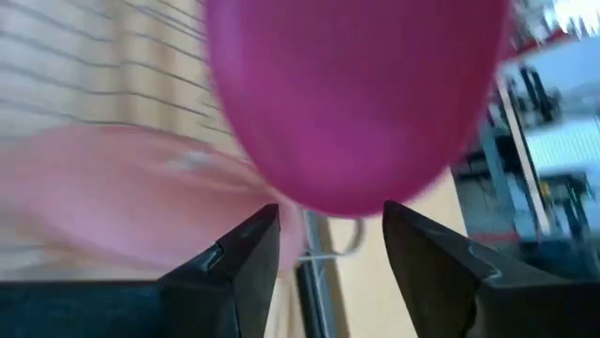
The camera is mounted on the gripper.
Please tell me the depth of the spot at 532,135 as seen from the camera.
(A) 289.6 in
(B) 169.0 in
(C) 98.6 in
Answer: (C)
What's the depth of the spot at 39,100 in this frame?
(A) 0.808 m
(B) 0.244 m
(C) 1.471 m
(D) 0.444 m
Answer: (B)
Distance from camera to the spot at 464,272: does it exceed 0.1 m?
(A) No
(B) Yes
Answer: (A)
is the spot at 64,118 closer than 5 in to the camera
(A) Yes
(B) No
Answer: (B)
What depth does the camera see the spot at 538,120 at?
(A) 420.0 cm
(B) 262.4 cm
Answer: (B)
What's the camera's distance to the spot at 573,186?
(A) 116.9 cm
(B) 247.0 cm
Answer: (B)
